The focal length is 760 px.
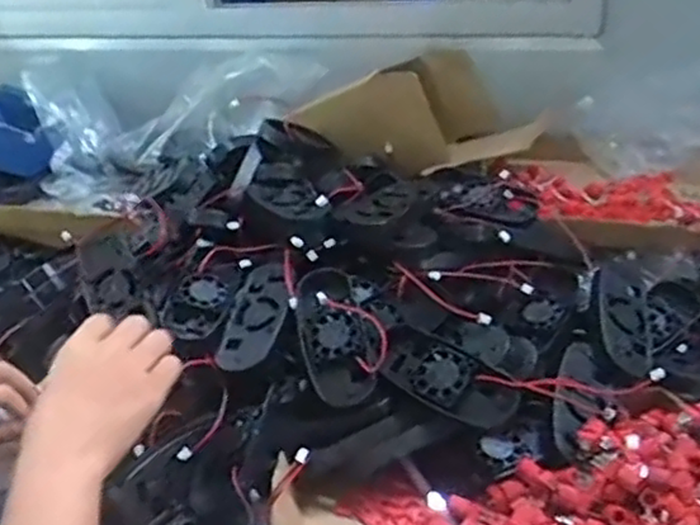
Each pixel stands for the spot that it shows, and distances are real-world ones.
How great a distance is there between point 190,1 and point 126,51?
0.112 m

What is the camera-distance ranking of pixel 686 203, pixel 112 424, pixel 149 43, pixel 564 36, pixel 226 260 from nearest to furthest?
pixel 112 424, pixel 226 260, pixel 686 203, pixel 564 36, pixel 149 43

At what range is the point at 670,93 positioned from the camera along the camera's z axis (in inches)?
34.18

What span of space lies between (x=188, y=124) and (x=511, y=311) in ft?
1.572

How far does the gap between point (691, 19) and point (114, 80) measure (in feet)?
2.366

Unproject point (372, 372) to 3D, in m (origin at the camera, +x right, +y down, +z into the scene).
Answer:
(0.016, 0.082, 0.572)

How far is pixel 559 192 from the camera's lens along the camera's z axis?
0.863 metres

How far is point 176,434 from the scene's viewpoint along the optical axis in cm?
56.4

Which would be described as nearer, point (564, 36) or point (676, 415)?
point (676, 415)

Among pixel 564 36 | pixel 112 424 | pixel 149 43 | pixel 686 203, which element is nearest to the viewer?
pixel 112 424

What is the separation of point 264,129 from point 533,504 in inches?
17.46

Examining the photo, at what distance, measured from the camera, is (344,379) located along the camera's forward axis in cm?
57.7

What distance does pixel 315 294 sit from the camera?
0.620 m

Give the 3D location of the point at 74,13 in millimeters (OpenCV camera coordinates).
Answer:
(-400, -362, 1091)

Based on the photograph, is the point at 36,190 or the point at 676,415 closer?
the point at 676,415

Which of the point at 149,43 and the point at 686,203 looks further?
the point at 149,43

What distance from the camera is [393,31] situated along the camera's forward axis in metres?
0.927

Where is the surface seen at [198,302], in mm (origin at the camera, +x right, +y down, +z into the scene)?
(-126, 33, 633)

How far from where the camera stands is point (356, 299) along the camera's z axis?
2.135 feet

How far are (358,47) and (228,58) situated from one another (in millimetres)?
176

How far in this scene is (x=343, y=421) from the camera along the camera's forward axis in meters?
0.578

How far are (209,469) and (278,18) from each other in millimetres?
620

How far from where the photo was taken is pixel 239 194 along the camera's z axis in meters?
0.734
